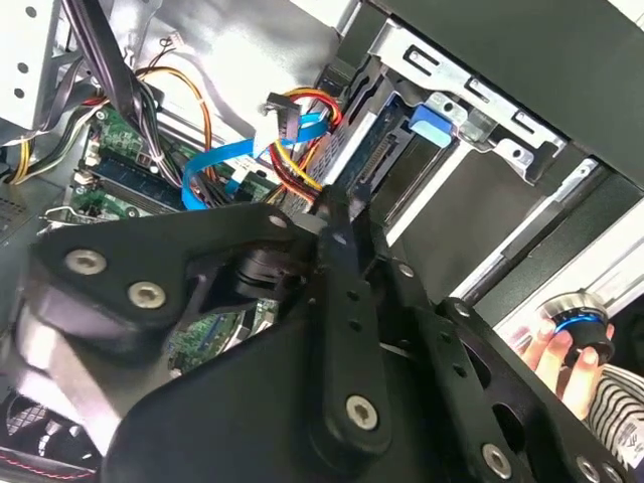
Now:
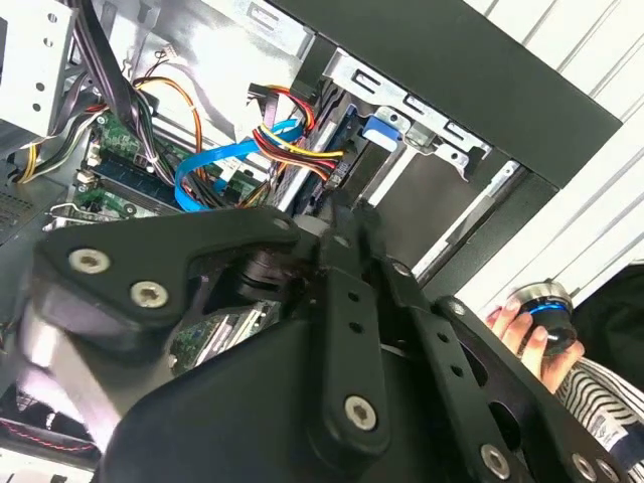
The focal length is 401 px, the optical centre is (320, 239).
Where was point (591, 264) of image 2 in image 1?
[629, 272]
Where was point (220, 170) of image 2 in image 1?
[232, 170]
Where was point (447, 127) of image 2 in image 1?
[515, 118]
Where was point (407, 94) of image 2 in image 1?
[470, 76]
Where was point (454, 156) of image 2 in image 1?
[516, 154]
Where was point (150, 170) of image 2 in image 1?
[154, 170]
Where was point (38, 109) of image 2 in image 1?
[21, 95]
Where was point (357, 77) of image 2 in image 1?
[410, 56]
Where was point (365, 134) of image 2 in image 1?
[413, 126]
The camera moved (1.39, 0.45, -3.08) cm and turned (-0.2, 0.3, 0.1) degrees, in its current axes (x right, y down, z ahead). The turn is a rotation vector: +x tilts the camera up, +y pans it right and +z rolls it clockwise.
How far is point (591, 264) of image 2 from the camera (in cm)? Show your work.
In image 1: (629, 272)
Lens distortion: small
With the camera's turn undone = (629, 272) rotated by (0.2, -0.3, -0.1) degrees = (626, 270)
Disparity in x = 626 − 591 = 35 px
Pixels from centre = 626 − 320 = 306 px
Depth = (focal length × move right − pixels from centre × move ahead) ÷ disparity = (401 × 1.39 − 306 × (-3.08)) ÷ 35 = (557.39 − (-942.48)) ÷ 35 = 1499.87 ÷ 35 = 42.9 cm
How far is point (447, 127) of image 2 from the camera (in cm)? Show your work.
In image 1: (515, 118)
Lens distortion: small
With the camera's turn undone = (515, 118) rotated by (0.2, -0.3, -0.1) degrees = (512, 116)
Disparity in x = 512 − 447 = 65 px
Pixels from centre = 512 − 320 = 192 px
Depth = (focal length × move right − pixels from centre × move ahead) ÷ disparity = (401 × 1.39 − 192 × (-3.08)) ÷ 65 = (557.39 − (-591.36)) ÷ 65 = 1148.75 ÷ 65 = 17.7 cm
